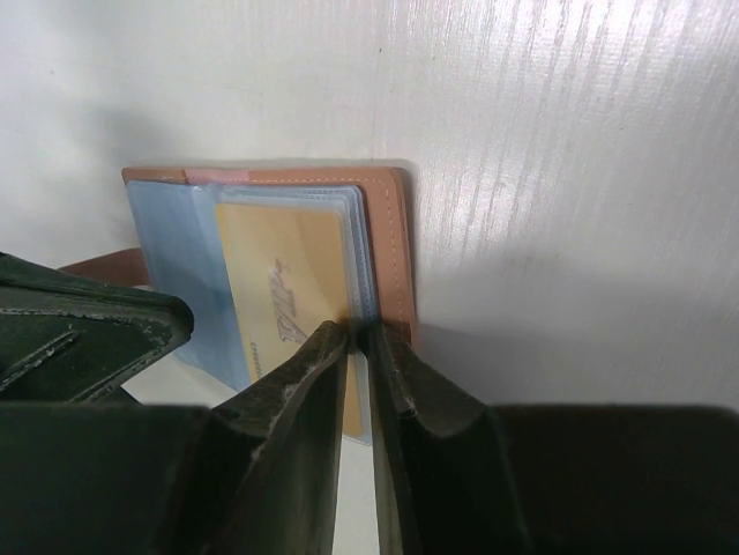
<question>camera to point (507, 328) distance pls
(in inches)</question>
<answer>4.9 in</answer>
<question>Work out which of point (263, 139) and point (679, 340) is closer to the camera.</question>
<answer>Point (679, 340)</answer>
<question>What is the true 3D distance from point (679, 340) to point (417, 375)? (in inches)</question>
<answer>2.4 in</answer>
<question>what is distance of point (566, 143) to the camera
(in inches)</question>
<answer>4.0 in</answer>
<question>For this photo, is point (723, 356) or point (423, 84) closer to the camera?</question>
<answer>Point (723, 356)</answer>
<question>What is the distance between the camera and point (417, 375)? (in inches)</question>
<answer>3.7 in</answer>
